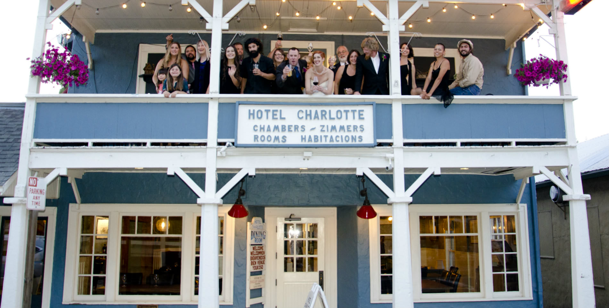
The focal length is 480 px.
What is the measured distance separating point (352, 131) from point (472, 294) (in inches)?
172

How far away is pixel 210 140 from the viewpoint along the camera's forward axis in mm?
7098

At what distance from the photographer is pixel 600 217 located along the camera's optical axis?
35.1 ft

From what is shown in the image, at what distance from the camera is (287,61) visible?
291 inches

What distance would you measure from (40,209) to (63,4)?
314 centimetres

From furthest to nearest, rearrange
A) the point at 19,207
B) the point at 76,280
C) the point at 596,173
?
the point at 596,173, the point at 76,280, the point at 19,207

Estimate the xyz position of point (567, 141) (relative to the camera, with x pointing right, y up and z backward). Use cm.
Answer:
(404, 18, -733)

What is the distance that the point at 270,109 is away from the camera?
23.7 ft

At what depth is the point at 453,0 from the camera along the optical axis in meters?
7.59

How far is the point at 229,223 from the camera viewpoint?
29.1ft

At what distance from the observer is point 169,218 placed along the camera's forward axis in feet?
29.9

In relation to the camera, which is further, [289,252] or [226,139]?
[289,252]

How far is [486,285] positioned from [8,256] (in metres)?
8.06

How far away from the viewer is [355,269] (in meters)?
8.98

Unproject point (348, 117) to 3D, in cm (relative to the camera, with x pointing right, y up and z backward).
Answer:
(66, 55, -723)

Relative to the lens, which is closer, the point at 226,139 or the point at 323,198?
the point at 226,139

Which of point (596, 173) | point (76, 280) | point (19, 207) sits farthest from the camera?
point (596, 173)

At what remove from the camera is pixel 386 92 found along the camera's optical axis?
25.2 ft

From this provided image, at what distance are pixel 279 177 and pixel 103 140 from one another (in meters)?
3.16

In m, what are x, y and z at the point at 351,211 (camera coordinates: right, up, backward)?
(0.92, -1.12, -9.26)

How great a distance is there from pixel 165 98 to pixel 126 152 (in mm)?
989

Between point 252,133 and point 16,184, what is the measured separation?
3.59m

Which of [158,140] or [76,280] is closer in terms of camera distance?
[158,140]
